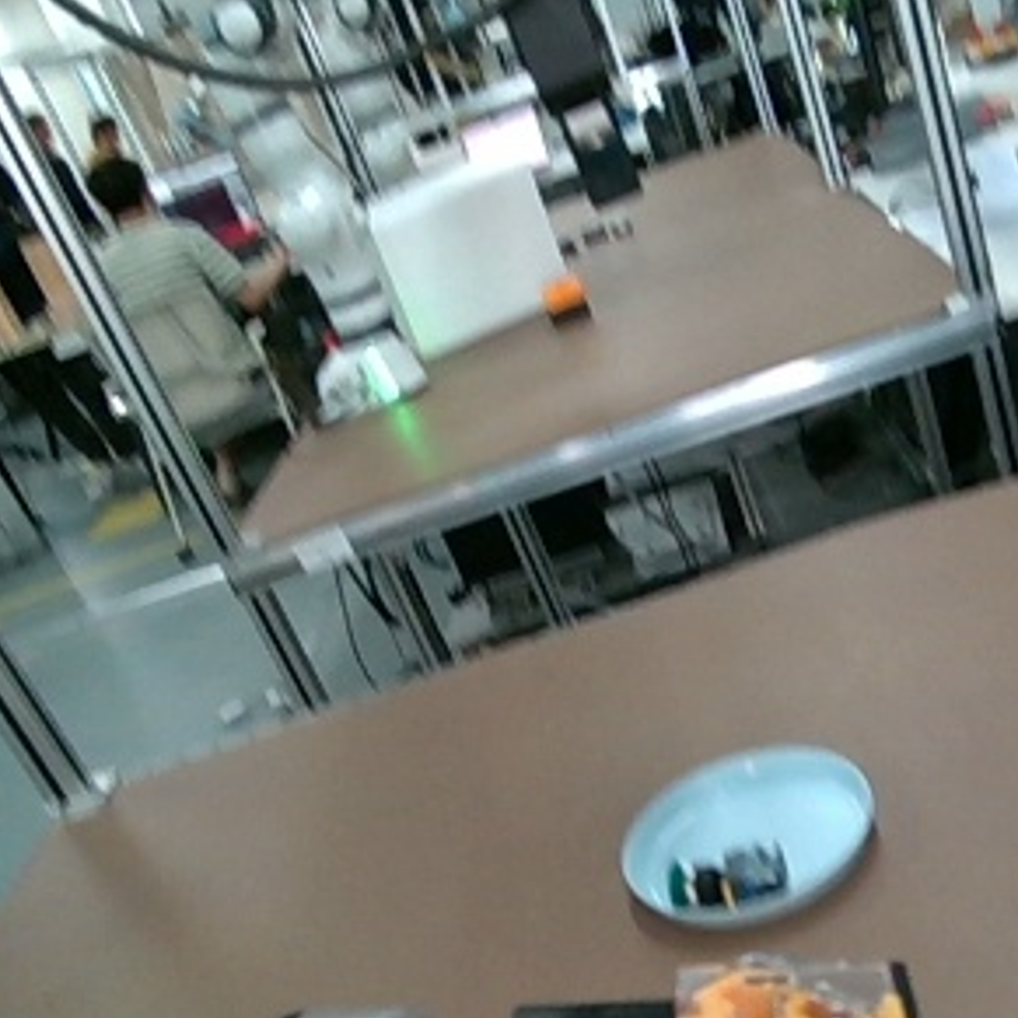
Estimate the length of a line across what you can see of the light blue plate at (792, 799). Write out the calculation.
Physical size ≈ 18.5 cm
Edges: (622, 870), (874, 807)
Apparent size = √((874 - 622)² + (870 - 807)²) = 260 px
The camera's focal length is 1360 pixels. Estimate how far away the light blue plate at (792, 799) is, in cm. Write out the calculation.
Depth = focal length × physical size / apparent size = 1360 × 18.5 / 260 = 96.8 cm
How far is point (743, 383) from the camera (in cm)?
196.4
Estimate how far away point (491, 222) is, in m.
2.63
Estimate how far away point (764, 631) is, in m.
1.26
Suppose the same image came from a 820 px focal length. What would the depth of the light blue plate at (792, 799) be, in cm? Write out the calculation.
Depth = focal length × physical size / apparent size = 820 × 18.5 / 260 = 58.3 cm
